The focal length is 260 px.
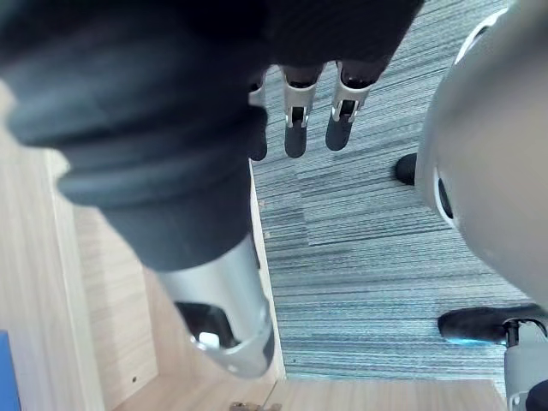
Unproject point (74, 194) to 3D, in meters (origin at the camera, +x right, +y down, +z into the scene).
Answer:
(-0.033, -0.004, 0.045)

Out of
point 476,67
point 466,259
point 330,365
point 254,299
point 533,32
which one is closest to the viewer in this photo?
point 254,299

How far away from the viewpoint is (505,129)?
0.123m

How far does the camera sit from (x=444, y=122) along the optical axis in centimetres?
16.4

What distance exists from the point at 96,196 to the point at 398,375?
713 mm

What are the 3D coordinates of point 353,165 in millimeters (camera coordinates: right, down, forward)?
(196, -111, 580)

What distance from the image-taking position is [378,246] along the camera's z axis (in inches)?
22.49

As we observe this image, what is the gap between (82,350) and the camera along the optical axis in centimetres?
25.3

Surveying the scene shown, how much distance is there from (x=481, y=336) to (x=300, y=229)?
1.337ft

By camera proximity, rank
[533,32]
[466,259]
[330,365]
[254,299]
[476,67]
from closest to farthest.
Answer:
1. [254,299]
2. [533,32]
3. [476,67]
4. [466,259]
5. [330,365]

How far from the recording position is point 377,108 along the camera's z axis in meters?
0.553

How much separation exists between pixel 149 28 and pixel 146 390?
81.1cm

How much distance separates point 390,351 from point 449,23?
0.681 meters

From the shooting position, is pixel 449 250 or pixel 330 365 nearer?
pixel 449 250

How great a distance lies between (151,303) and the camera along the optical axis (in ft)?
2.368

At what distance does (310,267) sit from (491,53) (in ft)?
1.800

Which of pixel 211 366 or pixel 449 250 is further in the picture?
pixel 211 366

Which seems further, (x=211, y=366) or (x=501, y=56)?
(x=211, y=366)

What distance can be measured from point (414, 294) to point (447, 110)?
499mm

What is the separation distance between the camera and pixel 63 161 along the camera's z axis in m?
0.263

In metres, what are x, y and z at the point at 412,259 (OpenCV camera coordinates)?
(0.310, 0.094, 0.549)

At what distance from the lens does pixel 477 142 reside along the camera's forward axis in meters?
0.140

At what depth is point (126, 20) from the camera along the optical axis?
3.3 centimetres
